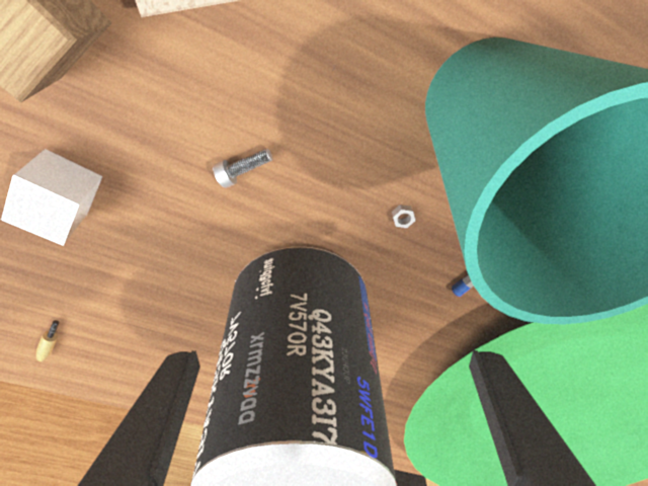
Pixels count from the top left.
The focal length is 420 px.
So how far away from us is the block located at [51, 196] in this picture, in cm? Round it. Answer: roughly 17 cm
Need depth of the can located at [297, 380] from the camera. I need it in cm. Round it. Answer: roughly 15 cm
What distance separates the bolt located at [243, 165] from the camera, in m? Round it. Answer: roughly 0.18 m
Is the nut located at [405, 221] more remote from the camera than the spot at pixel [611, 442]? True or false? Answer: false
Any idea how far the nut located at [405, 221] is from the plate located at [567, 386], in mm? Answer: roughly 186 mm
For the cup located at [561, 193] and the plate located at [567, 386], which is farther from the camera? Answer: the plate
